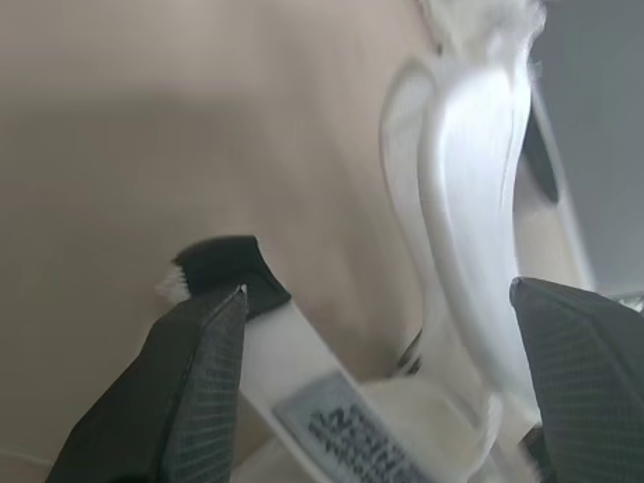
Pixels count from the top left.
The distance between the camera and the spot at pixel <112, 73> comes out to 0.109 meters.
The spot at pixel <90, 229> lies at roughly 0.093 meters from the camera.
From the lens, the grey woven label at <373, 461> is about 0.091 meters away.
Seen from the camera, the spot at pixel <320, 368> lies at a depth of 0.099 meters.
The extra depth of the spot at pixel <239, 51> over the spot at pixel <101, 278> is 0.055 meters.
